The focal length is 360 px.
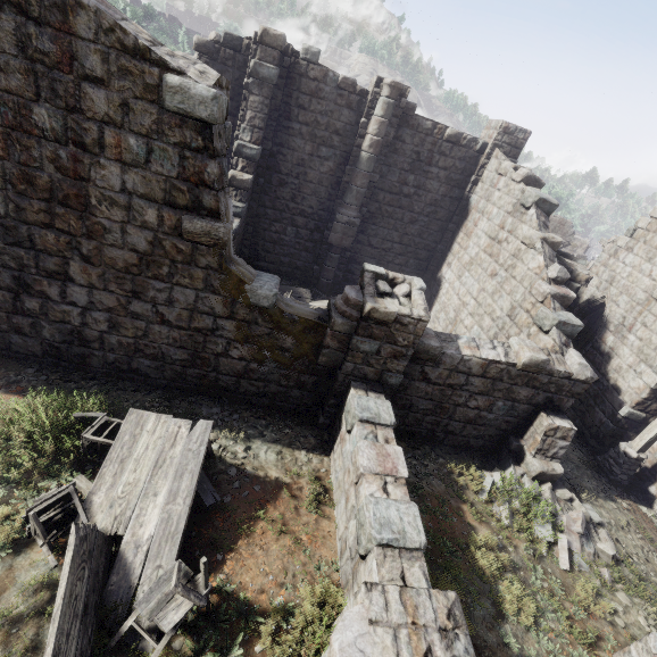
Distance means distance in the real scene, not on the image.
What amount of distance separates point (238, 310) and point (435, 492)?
18.9 feet

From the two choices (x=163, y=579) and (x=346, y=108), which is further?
(x=346, y=108)

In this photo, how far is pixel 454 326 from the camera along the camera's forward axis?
1361 centimetres

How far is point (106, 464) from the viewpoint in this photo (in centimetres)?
560

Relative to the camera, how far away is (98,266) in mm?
6710

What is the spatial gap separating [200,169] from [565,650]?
9.74 meters

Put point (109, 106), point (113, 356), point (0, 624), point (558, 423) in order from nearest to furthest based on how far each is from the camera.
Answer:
point (0, 624), point (109, 106), point (113, 356), point (558, 423)

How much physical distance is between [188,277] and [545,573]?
8911 mm

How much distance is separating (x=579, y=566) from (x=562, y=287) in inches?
262

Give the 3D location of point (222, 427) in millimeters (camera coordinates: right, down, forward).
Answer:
(-2233, 2100, 7669)

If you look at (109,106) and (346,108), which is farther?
(346,108)

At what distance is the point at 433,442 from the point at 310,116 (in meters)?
12.2

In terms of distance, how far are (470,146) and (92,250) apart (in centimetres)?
1370

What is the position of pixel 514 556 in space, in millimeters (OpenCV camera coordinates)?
(3687, 4521, 7005)

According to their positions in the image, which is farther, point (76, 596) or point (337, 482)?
point (337, 482)

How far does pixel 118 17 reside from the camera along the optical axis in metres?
5.19

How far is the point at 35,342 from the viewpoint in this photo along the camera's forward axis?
24.5ft

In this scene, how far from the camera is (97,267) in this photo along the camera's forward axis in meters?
6.72

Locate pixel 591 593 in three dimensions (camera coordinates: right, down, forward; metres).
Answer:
(5.02, 5.06, 6.68)

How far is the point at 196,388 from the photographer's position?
27.0ft

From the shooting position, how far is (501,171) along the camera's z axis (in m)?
13.1

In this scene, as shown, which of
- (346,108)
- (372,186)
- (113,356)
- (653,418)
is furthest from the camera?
(372,186)

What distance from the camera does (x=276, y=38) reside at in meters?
11.7
